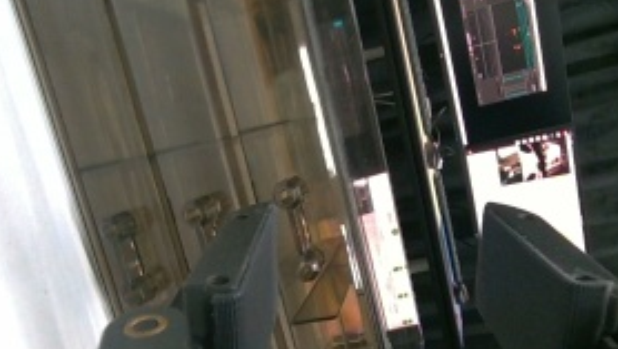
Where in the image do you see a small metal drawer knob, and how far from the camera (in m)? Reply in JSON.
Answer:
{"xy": [294, 196], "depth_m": 0.169}

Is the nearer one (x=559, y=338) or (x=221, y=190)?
(x=559, y=338)

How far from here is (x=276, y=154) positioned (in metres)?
0.17

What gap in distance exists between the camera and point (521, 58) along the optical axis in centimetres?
158.8

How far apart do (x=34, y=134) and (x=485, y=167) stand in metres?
1.63

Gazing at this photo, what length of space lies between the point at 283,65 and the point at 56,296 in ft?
0.37

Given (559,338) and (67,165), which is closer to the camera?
(559,338)

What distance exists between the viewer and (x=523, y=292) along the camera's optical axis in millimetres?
81

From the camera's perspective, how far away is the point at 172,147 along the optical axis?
177 mm

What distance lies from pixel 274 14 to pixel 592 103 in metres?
2.17

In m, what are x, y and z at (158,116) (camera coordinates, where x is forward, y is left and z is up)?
(0.177, 0.053, 0.020)

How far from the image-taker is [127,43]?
176 mm

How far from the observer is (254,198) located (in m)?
0.17

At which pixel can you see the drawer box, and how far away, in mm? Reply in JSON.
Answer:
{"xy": [176, 110], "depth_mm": 175}

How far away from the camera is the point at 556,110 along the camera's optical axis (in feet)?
5.19

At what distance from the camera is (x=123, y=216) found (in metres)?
0.18

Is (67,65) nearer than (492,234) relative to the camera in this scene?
No

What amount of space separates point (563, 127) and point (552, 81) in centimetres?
16.0

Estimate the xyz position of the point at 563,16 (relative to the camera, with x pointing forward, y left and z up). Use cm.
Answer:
(196.2, -104.5, 64.6)
